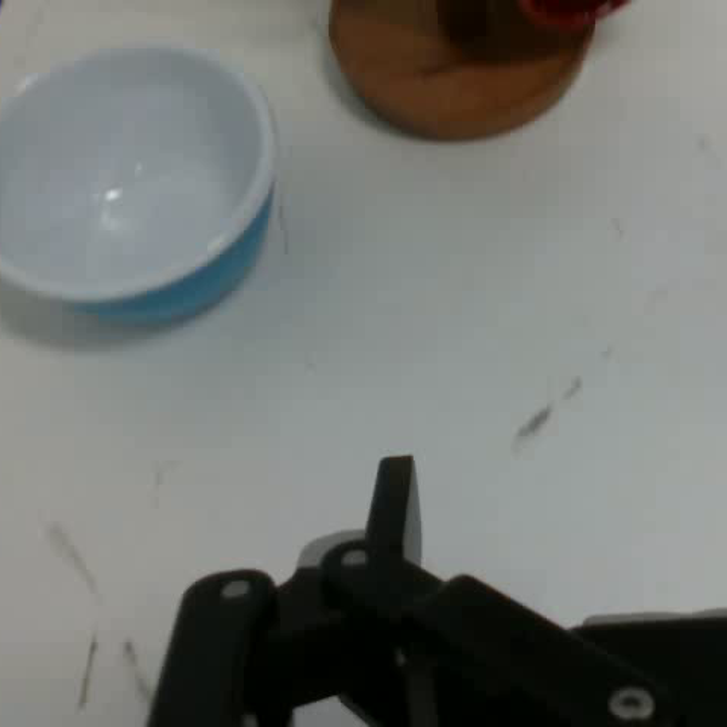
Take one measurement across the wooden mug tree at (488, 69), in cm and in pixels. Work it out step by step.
Real size ≈ 12.9 cm
Endpoints: (343, 69), (577, 69)
Size in pixels = 577 − 343 = 234 px
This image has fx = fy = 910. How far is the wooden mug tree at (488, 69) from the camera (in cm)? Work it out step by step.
Distance from the camera = focal length × real size / size in pixels = 910 × 12.9 / 234 = 50.2 cm
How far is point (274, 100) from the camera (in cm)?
52.3
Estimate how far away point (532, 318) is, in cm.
45.7
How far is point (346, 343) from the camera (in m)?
0.46
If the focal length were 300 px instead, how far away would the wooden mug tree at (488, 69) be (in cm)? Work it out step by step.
Distance from the camera = focal length × real size / size in pixels = 300 × 12.9 / 234 = 16.5 cm
